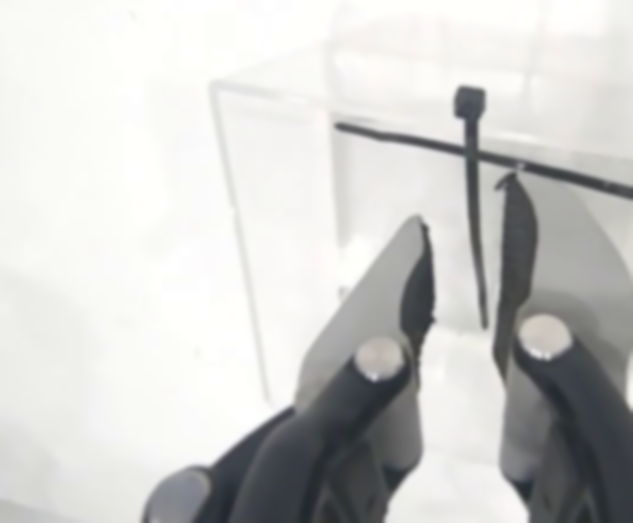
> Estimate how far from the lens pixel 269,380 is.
~23.2 cm
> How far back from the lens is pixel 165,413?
~28.1 cm
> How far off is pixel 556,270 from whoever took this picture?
~8.3 cm
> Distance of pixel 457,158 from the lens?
~13.6 cm
